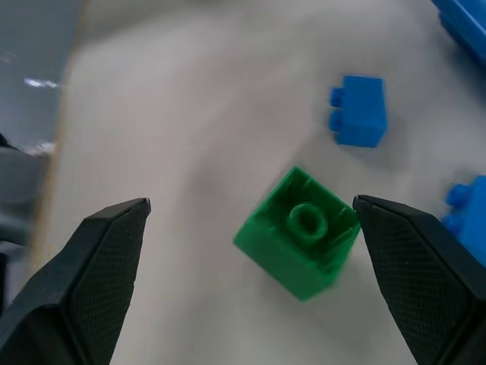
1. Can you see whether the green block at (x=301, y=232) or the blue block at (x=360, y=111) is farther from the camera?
blue block
